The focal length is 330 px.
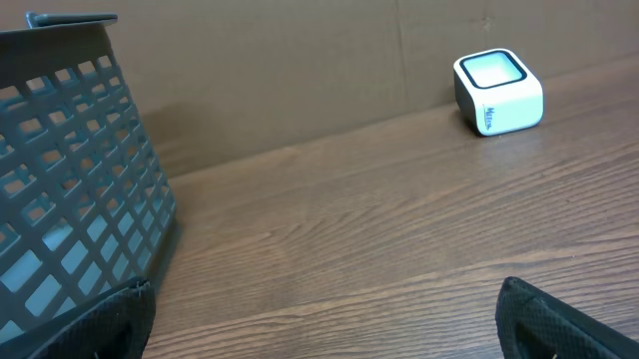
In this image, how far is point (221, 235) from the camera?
43.2 cm

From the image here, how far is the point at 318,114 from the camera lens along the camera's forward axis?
0.617 metres

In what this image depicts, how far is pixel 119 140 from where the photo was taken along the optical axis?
13.42 inches

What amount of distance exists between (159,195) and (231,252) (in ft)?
0.387

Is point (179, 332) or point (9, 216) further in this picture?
point (179, 332)

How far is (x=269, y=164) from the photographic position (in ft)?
1.919

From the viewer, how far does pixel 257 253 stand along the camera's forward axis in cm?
38.0

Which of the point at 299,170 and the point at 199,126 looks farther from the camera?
the point at 199,126

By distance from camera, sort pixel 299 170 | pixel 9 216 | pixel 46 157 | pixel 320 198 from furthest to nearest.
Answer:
pixel 299 170
pixel 320 198
pixel 46 157
pixel 9 216

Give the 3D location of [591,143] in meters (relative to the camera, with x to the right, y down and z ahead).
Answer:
(0.330, -0.046, 0.392)

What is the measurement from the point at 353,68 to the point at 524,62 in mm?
308

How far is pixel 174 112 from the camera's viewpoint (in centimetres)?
61.1

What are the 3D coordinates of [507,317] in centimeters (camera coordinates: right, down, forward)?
(4.8, 3.5, 8.3)

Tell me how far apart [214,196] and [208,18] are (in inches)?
11.72

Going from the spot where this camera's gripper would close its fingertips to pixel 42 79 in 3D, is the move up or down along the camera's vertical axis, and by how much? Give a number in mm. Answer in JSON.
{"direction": "up", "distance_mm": 113}

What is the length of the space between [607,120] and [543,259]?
28.2 centimetres

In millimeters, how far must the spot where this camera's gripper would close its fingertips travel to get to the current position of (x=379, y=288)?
216

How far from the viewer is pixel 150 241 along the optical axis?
366mm

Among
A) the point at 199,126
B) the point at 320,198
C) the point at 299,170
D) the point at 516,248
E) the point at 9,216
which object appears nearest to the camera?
the point at 9,216

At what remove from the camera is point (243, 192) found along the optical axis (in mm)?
517

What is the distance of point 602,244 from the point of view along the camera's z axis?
27.2cm

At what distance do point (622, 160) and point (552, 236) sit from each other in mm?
154

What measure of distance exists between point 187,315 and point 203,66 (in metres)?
0.426

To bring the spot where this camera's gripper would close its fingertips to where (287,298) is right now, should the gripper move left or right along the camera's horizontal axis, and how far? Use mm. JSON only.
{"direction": "left", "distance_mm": 32}

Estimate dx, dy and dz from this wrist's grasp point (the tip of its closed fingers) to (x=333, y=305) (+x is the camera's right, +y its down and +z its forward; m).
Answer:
(0.012, 0.079, 0.196)

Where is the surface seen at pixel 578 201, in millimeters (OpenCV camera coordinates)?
(255, 21, 318)

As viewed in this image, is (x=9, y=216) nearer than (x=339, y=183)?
Yes
